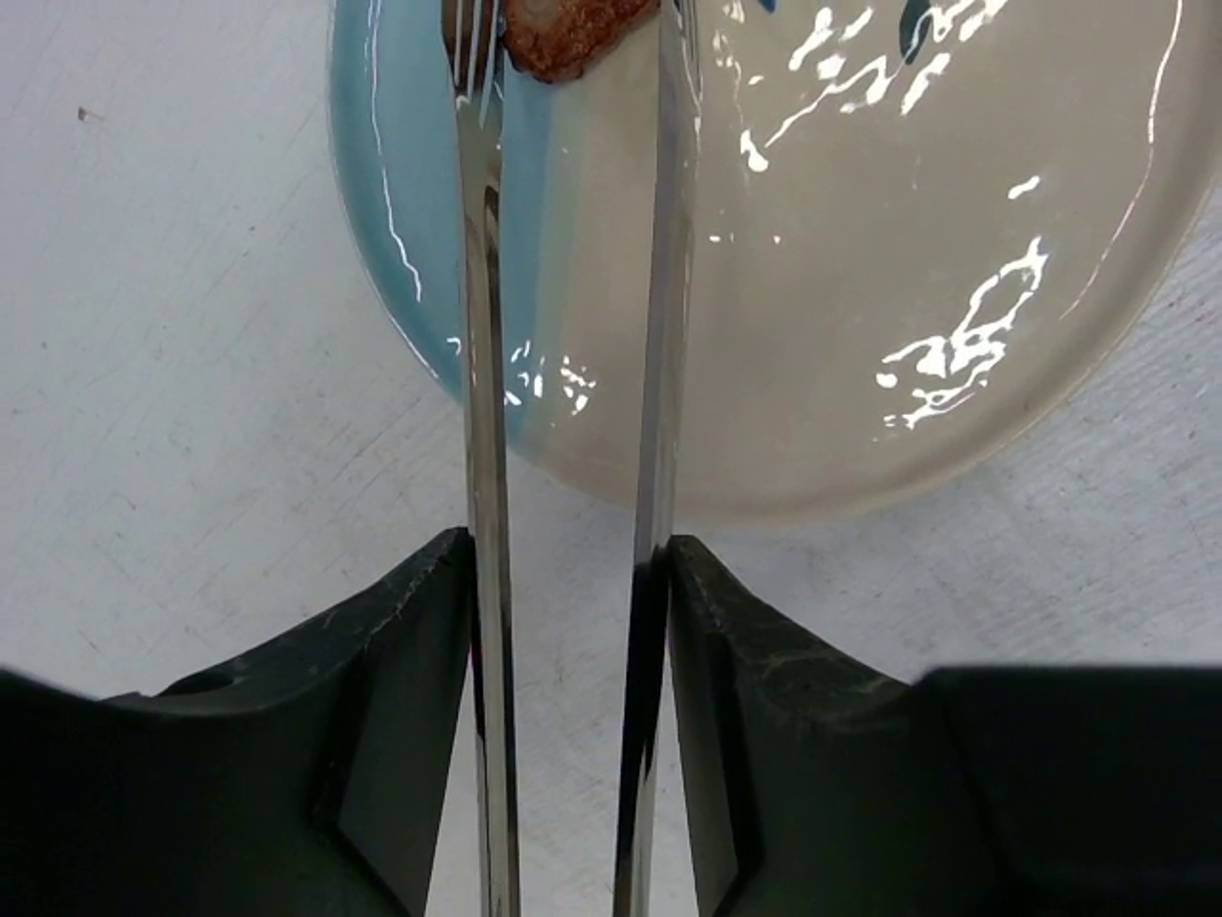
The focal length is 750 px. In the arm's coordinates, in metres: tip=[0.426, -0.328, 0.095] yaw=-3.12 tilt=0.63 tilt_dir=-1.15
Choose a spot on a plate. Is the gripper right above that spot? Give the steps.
Plate: pixel (951, 191)
Spot straight below the gripper: (647, 450)
Error right in the image ≈ 0.071 m
Error up in the image ≈ 0.068 m
Image right, in the arm's axes = (cos(yaw), sin(yaw)) = (cos(-3.12), sin(-3.12)) = (-1.000, -0.022)
Image up, in the arm's axes = (-sin(yaw), cos(yaw)) = (0.022, -1.000)
Move = error right × image right + error up × image up = 0.071 × (-1.000, -0.022) + 0.068 × (0.022, -1.000) = (-0.070, -0.070) m
New position = tip + move = (0.426, -0.328) + (-0.070, -0.070) = (0.356, -0.398) m
Distance to move = √((-0.070)² + (-0.070)²) = 0.099 m
Lined up (within 0.02 m)? 0.099 ≥ 0.02, so no
